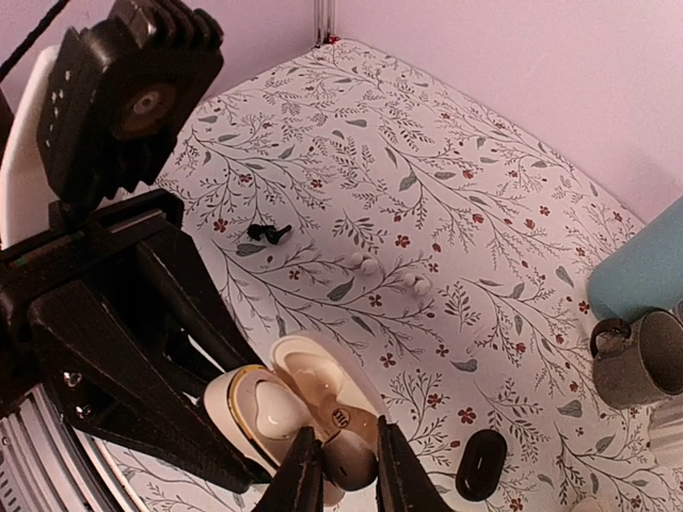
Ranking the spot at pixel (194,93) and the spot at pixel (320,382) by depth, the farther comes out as the spot at pixel (320,382).
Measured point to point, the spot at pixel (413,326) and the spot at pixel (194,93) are 310 millimetres apart.
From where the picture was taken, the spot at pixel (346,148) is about 475 millimetres away.
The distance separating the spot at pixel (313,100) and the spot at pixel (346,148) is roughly 124 millimetres.
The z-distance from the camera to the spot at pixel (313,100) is 533 millimetres.
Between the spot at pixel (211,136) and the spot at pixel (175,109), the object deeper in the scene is the spot at pixel (211,136).
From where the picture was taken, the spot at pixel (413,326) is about 348 millimetres away.
